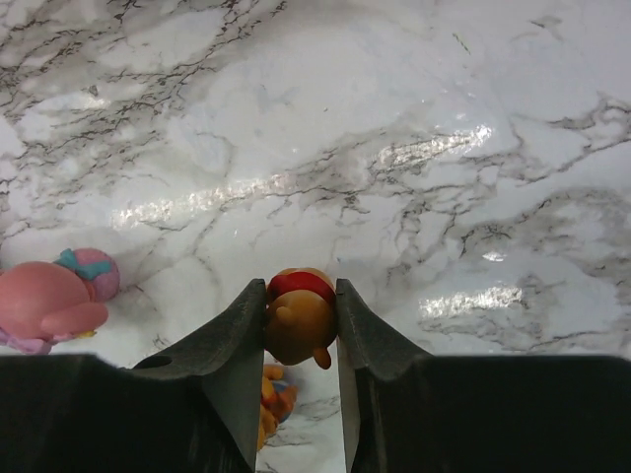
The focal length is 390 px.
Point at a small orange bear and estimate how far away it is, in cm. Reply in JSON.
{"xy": [301, 329], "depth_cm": 13.0}
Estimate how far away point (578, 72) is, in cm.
18.9
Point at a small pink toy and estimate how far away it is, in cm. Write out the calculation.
Location: (51, 301)
Edge pixels: (45, 262), (69, 339)
Apparent size = √((69 − 45)² + (339 − 262)²) = 81 px
Actual size ≈ 3.9 cm
Depth = focal length × actual size / apparent size = 390 × 3.9 / 81 = 18.8 cm
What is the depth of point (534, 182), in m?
0.195
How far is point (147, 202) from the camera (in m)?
0.220
